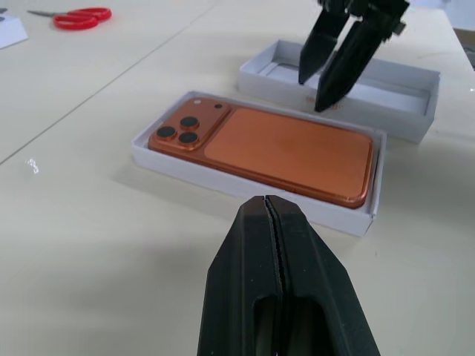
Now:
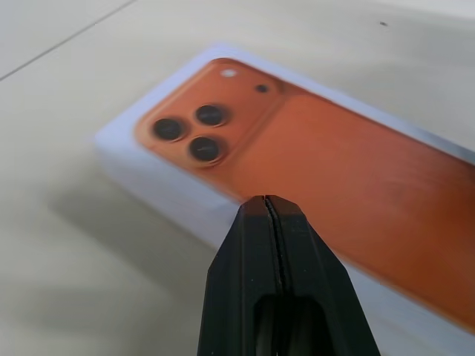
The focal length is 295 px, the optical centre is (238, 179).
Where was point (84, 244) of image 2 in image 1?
[128, 196]
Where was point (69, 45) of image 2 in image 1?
[96, 95]
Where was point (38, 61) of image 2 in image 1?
[77, 107]
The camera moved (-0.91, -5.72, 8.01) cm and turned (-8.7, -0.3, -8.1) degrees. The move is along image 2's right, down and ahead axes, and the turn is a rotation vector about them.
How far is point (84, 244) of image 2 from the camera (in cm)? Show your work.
In image 1: (128, 196)
Lens distortion: small
With the camera's turn undone = (128, 196) rotated by (8.7, 0.3, 8.1) degrees = (131, 136)
Parallax in y = 136 - 244 = -108 px
Pixels from centre = 136 - 179 = -43 px
Depth = (focal length × move down - pixels from centre × move ahead) / parallax = (295 × (-5.72) - (-43) × 8.01) / (-108) = (-1687.4 - (-344.43)) / (-108) = -1342.97 / (-108) = 12.4 cm
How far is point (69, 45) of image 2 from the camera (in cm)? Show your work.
In image 1: (96, 95)
Lens distortion: small
With the camera's turn undone = (96, 95) rotated by (8.7, 0.3, 8.1) degrees = (106, 24)
Parallax in x = 106 - 69 = 37 px
Pixels from centre = 106 - 238 = -132 px
Depth = (focal length × move right - pixels from centre × move ahead) / parallax = (295 × (-0.91) - (-132) × 8.01) / 37 = (-268.45 - (-1057.32)) / 37 = 788.87 / 37 = 21.3 cm
